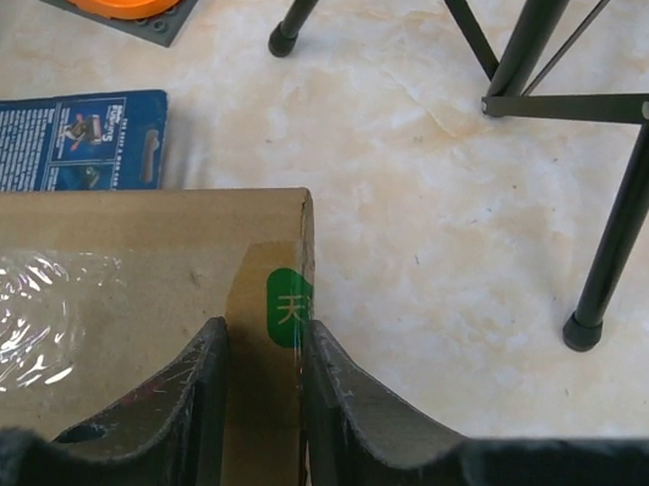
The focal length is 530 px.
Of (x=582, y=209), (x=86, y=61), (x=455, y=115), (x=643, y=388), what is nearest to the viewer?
(x=643, y=388)

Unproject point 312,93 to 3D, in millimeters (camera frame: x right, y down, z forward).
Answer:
(-9, -105, 377)

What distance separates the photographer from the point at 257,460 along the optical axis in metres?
0.14

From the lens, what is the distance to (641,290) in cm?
32.5

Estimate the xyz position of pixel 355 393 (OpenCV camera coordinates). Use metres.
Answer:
(0.005, 0.026, 0.091)

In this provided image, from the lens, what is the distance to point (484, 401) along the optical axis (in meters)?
0.31

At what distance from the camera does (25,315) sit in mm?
149

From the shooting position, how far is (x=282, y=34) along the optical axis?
0.36 m

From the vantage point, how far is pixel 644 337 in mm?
317

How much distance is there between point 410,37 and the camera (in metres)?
0.39

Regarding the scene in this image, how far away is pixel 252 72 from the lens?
1.261ft

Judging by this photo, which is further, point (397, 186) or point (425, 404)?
point (397, 186)

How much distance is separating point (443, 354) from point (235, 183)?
0.17 metres

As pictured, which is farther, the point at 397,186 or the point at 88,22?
the point at 88,22

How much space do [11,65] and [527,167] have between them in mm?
390

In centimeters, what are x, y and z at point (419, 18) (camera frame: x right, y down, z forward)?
(6.8, -16.1, 39.0)

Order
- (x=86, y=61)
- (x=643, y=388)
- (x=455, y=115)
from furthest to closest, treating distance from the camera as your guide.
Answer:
(x=86, y=61) > (x=455, y=115) > (x=643, y=388)

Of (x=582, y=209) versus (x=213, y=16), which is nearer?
(x=582, y=209)

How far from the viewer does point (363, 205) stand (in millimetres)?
350

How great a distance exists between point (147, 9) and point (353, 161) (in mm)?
191

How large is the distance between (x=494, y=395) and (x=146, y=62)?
0.33 m

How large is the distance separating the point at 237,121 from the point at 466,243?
0.579 ft

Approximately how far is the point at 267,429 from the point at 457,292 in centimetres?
21.1
